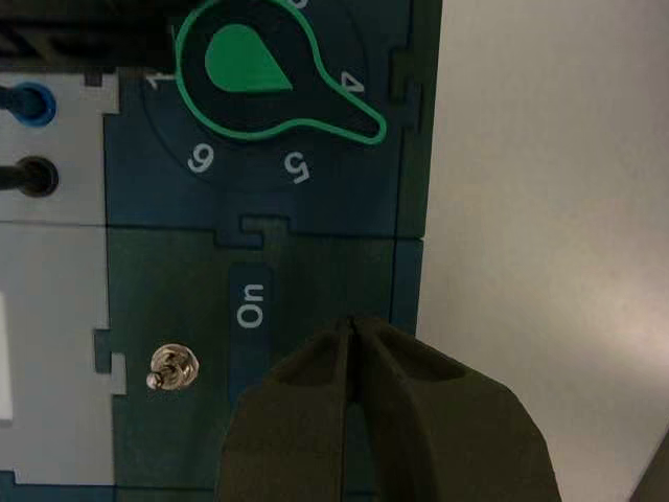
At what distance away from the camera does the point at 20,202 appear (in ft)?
0.485

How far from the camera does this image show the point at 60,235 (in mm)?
151

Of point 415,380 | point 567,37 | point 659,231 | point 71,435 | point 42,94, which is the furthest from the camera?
point 659,231

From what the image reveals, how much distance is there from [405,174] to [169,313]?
3.72 inches

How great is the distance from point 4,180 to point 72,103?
0.114 feet

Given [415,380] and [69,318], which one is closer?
[415,380]

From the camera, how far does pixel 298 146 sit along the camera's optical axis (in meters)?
0.150

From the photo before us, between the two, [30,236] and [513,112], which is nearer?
[30,236]

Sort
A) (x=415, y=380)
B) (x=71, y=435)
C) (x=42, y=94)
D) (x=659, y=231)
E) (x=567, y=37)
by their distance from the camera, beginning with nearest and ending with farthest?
(x=415, y=380) → (x=42, y=94) → (x=71, y=435) → (x=567, y=37) → (x=659, y=231)

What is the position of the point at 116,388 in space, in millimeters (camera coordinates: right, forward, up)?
(-79, 160, -50)

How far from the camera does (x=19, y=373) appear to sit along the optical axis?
158mm

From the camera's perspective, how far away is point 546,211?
252mm

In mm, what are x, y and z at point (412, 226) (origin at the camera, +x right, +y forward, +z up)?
(27, 158, 8)

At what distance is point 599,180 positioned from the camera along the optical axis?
0.251 m

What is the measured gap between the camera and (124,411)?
162 mm

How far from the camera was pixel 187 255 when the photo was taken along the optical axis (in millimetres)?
154

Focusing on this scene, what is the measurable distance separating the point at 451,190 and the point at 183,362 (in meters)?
0.162

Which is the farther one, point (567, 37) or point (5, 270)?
point (567, 37)

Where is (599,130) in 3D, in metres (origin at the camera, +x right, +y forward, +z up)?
(0.142, 0.246, 0.065)

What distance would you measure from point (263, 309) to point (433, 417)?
0.093 metres

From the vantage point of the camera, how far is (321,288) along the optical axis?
15.8 cm

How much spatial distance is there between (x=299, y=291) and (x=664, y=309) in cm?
23.5

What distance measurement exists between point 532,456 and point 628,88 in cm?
24.4
